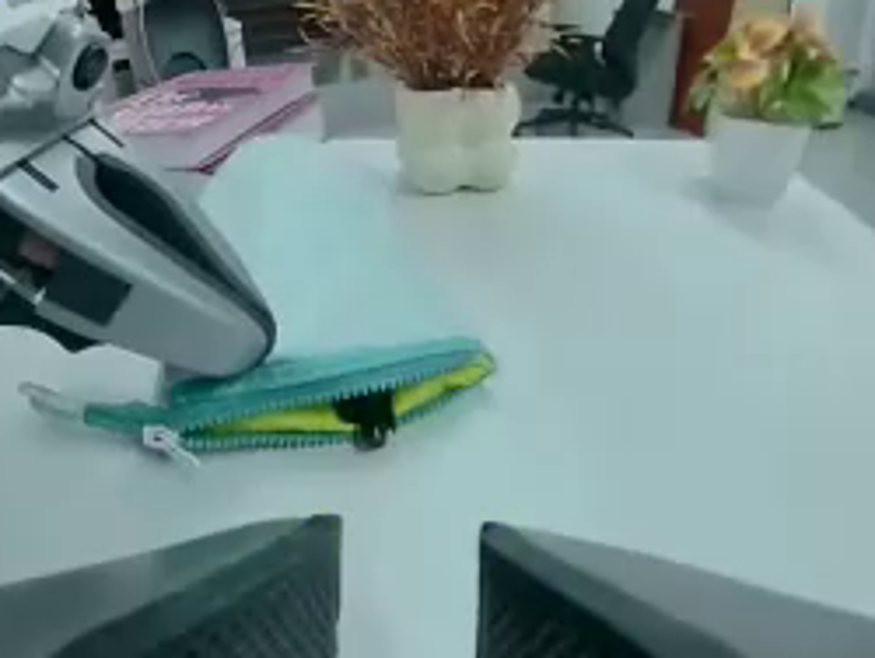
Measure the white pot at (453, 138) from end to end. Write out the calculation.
Physical span ~ 8.7 cm
Opposite edges: (400, 140), (516, 140)
Span in the image = 516 - 400 = 116 px
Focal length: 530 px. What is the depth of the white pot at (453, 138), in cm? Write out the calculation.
Depth = focal length * physical span / span in the image = 530 * 8.7 / 116 = 39.8 cm
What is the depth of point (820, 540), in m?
0.146
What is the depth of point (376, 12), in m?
0.323
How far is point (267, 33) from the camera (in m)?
5.394
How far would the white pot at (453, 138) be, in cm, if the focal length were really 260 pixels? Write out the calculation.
Depth = focal length * physical span / span in the image = 260 * 8.7 / 116 = 19.5 cm
